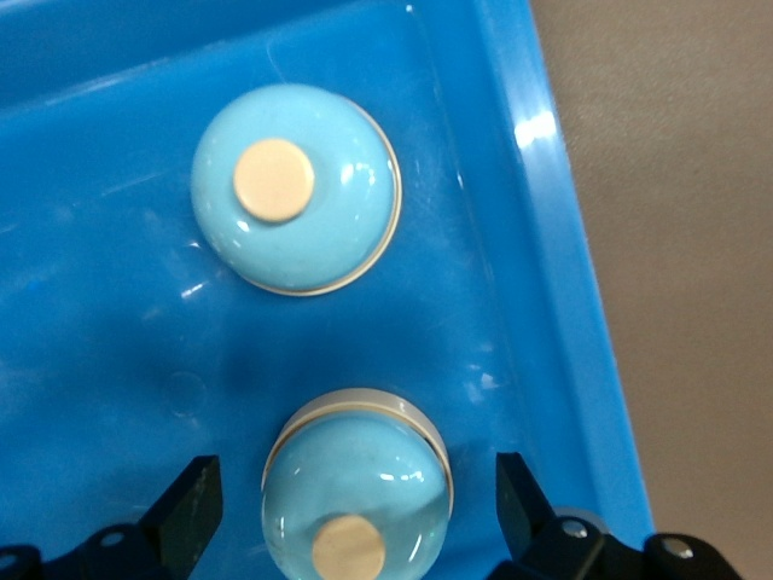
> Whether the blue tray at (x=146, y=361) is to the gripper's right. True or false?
false
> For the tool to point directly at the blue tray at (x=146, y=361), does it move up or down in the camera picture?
up
